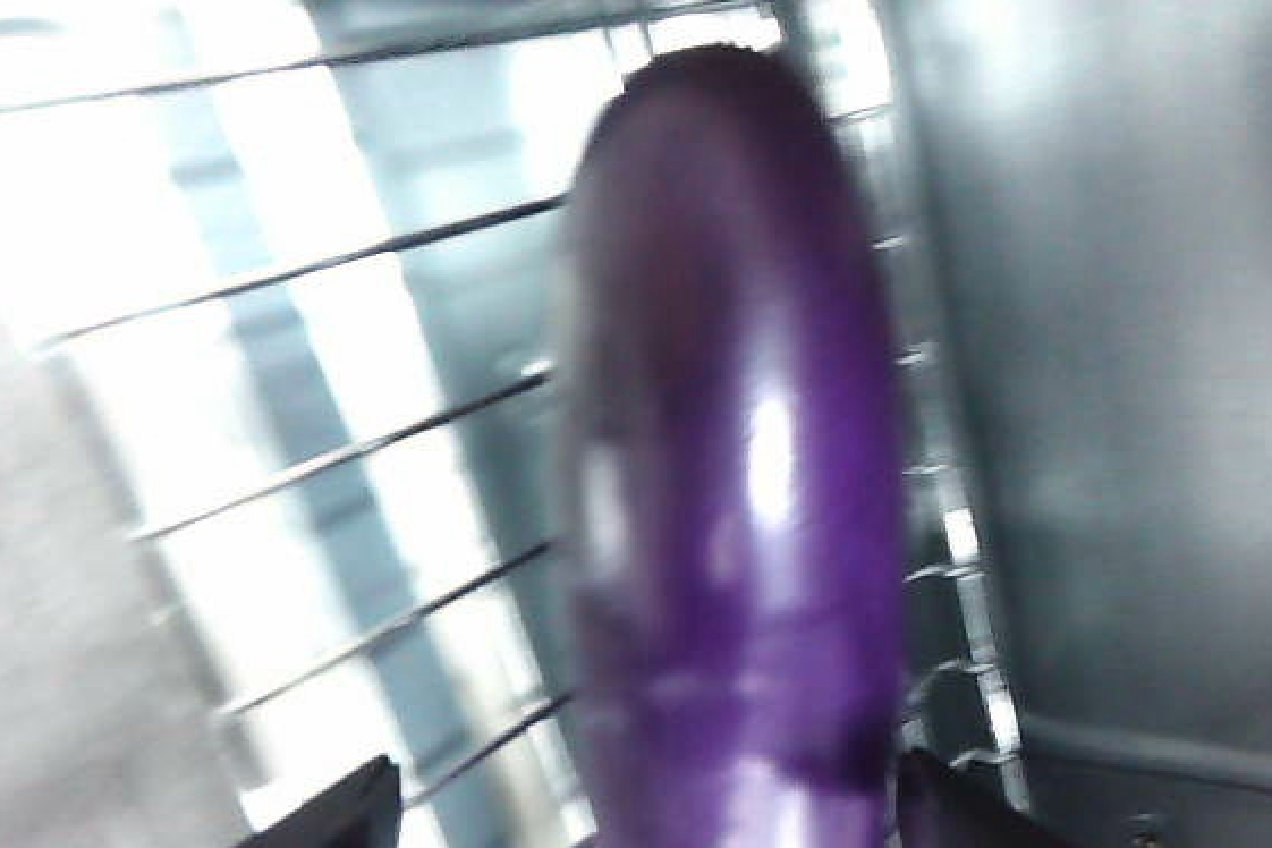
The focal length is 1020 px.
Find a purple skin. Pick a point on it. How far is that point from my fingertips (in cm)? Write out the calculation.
Where the fingertips would meet: at (656, 784), depth: about 12.3 cm
Purple skin: at (731, 613), depth: about 10.9 cm
Forward = object depth - fingertip depth = 10.9 - 12.3 = -1.4 cm
Right of the fingertips: about 0.8 cm
Down from the fingertips: about -2.2 cm
Distance = sqrt(forward^2 + right^2 + down^2) = sqrt((-1.4)^2 + 0.8^2 + (-2.2)^2) = 2.7 cm
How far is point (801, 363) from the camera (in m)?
0.103
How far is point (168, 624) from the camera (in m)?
0.186
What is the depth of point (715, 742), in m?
0.114
